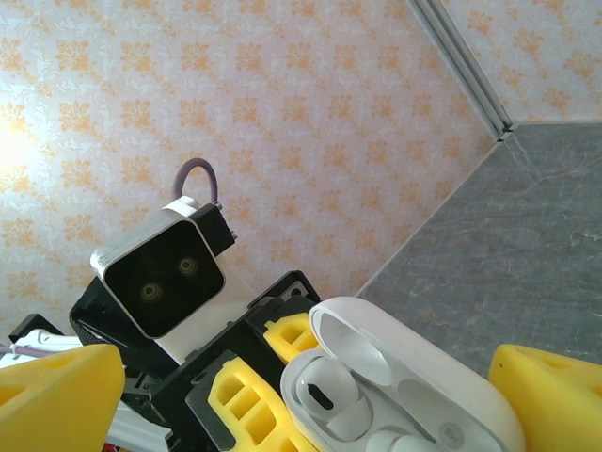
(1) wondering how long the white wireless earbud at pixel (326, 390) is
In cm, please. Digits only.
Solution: 2.2
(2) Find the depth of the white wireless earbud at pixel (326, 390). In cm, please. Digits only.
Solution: 9.7
